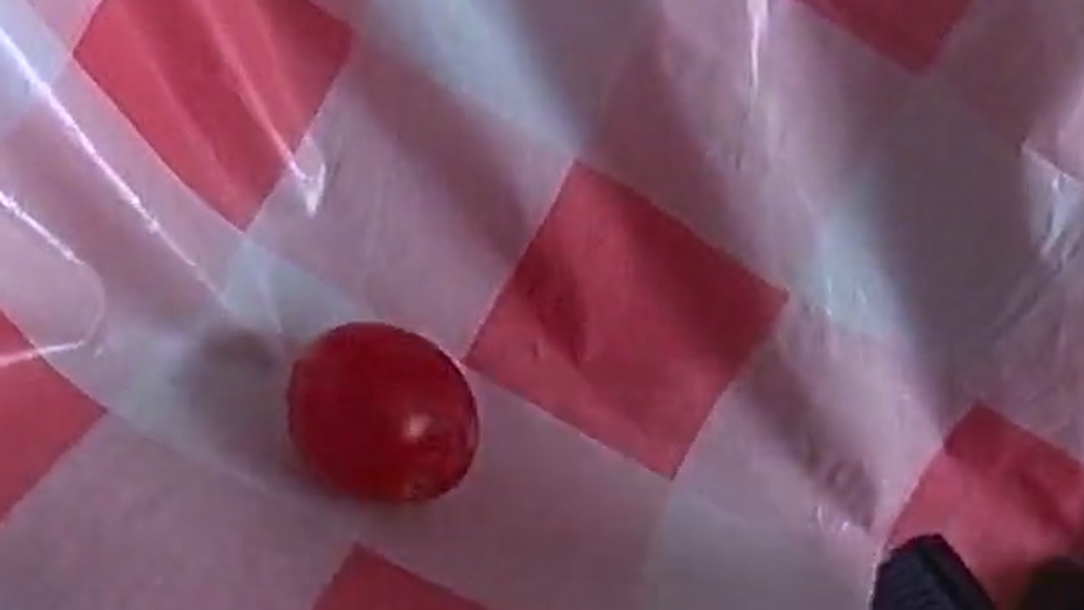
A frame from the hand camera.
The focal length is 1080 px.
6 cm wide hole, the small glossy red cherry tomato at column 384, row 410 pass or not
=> yes
